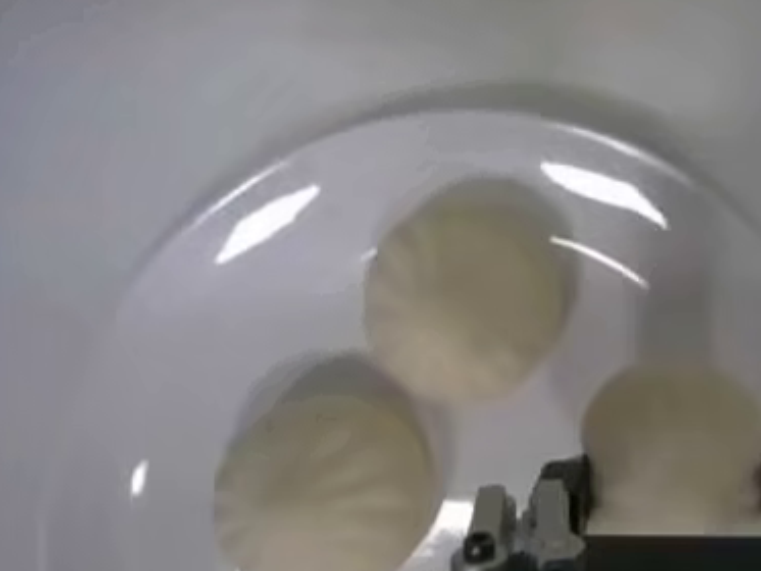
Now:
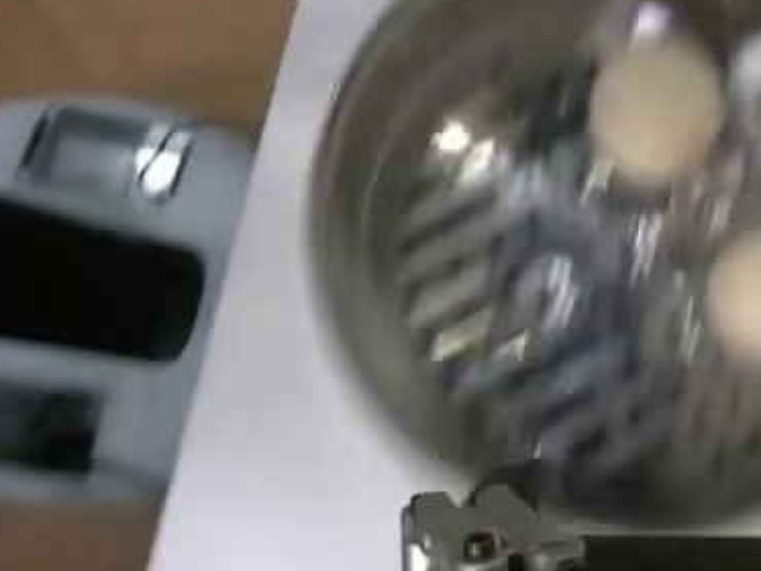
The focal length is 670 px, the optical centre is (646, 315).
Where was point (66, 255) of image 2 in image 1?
out of view
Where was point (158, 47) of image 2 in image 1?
out of view
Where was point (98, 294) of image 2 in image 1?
out of view
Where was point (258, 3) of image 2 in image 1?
out of view
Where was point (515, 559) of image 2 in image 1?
on the gripper
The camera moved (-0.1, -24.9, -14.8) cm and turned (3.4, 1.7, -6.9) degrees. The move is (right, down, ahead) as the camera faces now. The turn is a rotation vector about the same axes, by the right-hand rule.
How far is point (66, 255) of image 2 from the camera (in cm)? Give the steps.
In image 1: out of view, so can't triangulate
Depth by eye ≈ 76.5 cm
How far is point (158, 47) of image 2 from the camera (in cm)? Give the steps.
In image 1: out of view, so can't triangulate
Depth by eye ≈ 115.4 cm
